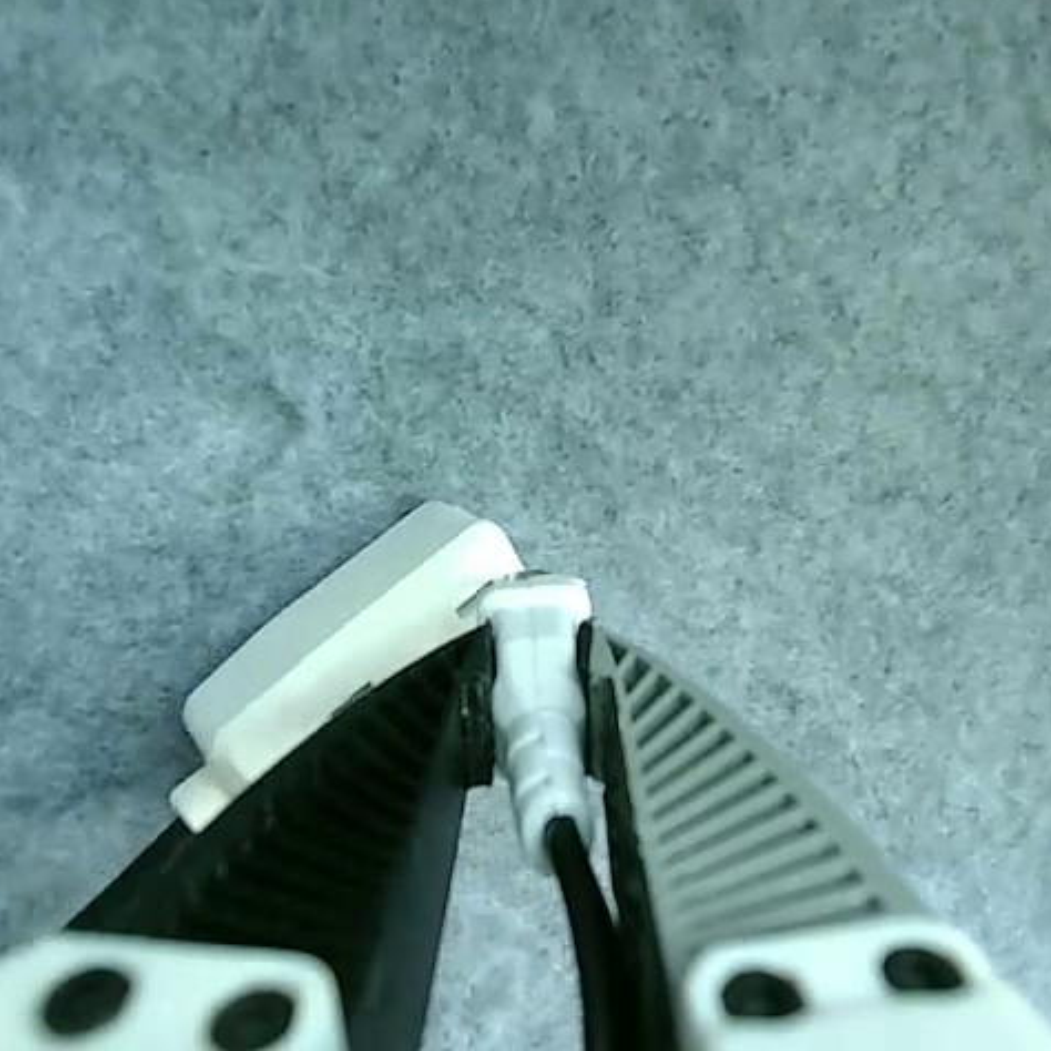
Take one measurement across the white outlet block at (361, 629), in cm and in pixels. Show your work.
Physical span ≈ 4.9 cm
Edge pixels: (200, 751), (498, 527)
Span in pixels = √((498 - 200)² + (751 - 527)²) = 373 px
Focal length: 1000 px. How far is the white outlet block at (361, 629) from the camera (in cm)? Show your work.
Distance = focal length × physical span / span in pixels = 1000 × 4.9 / 373 = 13.1 cm
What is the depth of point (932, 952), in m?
0.077
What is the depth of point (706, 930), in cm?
8.2
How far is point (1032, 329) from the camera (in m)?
0.165
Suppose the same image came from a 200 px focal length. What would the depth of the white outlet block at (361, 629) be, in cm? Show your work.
Distance = focal length × physical span / span in pixels = 200 × 4.9 / 373 = 2.6 cm
